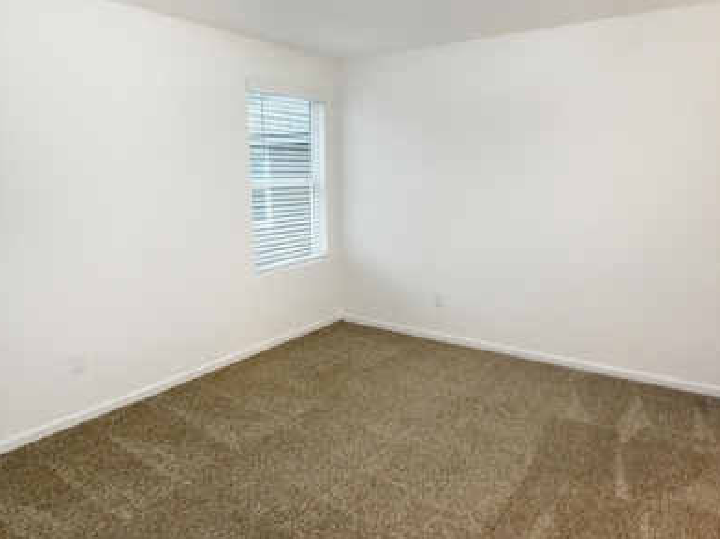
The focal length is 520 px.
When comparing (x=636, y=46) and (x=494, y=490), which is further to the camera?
(x=636, y=46)

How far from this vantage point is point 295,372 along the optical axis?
381 cm

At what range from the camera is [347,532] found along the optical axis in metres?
2.14

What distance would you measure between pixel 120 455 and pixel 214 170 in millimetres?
1966

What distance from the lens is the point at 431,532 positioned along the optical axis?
214 cm

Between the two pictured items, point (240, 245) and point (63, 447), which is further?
point (240, 245)

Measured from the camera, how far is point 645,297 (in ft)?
11.6

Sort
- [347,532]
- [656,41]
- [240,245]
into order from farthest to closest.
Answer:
[240,245] → [656,41] → [347,532]

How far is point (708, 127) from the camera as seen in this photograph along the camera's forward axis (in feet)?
10.5

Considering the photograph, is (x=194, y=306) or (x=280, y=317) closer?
(x=194, y=306)

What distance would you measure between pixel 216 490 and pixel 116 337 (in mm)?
1291

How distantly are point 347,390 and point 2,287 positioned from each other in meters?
2.07

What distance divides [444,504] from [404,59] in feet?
11.2

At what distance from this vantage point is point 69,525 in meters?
2.18

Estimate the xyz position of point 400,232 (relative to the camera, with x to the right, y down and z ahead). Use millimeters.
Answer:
(350, -326, 4592)

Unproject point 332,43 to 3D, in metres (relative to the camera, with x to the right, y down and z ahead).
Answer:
(-0.22, -1.76, 4.04)

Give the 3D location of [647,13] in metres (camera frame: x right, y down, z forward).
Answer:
(1.78, -1.60, 3.28)

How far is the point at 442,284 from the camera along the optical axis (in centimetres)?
443

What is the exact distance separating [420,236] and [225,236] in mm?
1641

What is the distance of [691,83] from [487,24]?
4.30ft

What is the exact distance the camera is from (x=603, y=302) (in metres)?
3.71

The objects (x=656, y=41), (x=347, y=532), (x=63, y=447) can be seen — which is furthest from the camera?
(x=656, y=41)

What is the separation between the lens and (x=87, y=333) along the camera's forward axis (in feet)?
10.0
